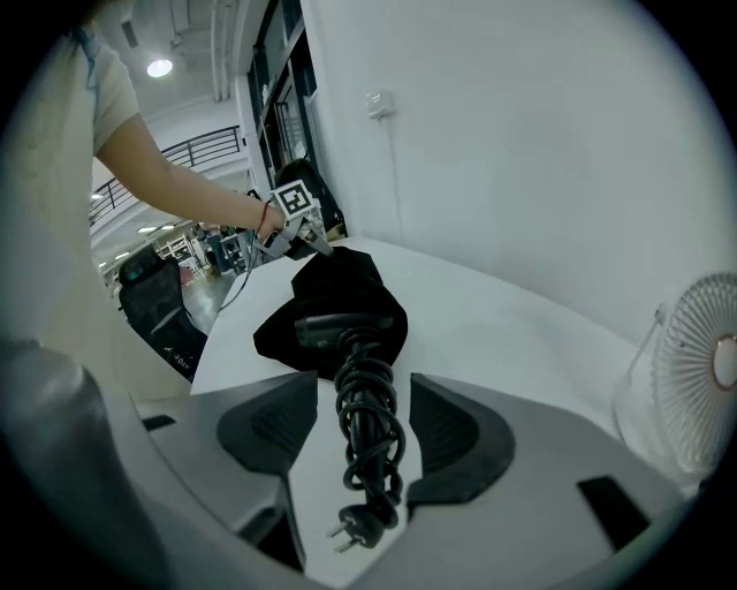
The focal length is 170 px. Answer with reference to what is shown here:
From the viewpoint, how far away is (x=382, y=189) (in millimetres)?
628

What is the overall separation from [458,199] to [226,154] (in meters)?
5.498

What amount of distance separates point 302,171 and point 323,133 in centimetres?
100.8

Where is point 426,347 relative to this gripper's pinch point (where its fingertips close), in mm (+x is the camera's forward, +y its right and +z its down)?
(117, 91, 25)

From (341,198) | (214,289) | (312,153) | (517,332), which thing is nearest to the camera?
(517,332)

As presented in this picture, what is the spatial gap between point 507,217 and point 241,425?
52.8 cm

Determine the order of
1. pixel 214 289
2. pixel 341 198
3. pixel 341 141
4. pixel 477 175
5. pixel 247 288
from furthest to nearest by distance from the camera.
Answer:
1. pixel 214 289
2. pixel 341 198
3. pixel 341 141
4. pixel 247 288
5. pixel 477 175

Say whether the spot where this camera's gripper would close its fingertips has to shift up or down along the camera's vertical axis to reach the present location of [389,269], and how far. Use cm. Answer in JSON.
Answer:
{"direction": "up", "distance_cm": 11.1}

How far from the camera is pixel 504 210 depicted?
0.329 m

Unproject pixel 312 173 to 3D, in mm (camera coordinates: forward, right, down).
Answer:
(770, -269, -597)

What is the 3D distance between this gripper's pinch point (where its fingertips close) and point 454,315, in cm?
22.1

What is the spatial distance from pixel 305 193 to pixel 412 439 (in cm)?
42.8

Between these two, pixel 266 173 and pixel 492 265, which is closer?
pixel 492 265

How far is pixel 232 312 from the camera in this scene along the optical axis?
1.267 ft

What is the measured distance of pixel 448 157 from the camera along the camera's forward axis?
375 mm

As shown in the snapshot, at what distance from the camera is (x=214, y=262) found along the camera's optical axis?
324.6 centimetres

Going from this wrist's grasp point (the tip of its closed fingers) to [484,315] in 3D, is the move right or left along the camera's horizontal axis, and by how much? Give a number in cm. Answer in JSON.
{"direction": "right", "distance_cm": 20.1}

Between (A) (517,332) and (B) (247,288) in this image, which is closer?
(A) (517,332)

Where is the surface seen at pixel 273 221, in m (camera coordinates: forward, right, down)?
(0.315, -0.186, -0.139)

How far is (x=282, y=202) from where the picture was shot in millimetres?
304

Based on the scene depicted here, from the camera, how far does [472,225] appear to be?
0.415 m

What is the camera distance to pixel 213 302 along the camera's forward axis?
2329 millimetres

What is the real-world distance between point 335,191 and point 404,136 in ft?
1.776

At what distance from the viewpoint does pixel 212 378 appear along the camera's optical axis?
211 millimetres

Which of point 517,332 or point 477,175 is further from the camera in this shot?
point 477,175

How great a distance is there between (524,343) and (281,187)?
491mm

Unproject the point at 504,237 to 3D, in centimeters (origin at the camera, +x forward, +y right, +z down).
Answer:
(35.7, 35.0, -13.2)
